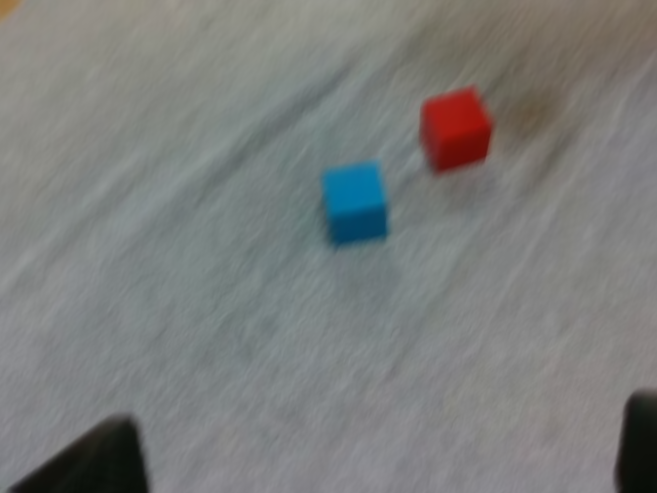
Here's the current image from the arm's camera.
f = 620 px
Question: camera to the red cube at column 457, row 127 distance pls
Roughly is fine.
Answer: approx. 0.41 m

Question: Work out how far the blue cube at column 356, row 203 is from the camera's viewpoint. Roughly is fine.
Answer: approx. 0.39 m

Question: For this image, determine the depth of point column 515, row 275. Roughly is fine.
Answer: approx. 0.39 m

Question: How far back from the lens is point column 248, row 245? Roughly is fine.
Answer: approx. 0.42 m

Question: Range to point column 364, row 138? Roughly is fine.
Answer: approx. 0.45 m

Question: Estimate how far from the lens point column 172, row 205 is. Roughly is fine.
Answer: approx. 0.44 m

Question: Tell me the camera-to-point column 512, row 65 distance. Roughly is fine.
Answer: approx. 0.46 m

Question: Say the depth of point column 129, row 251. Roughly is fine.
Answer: approx. 0.43 m

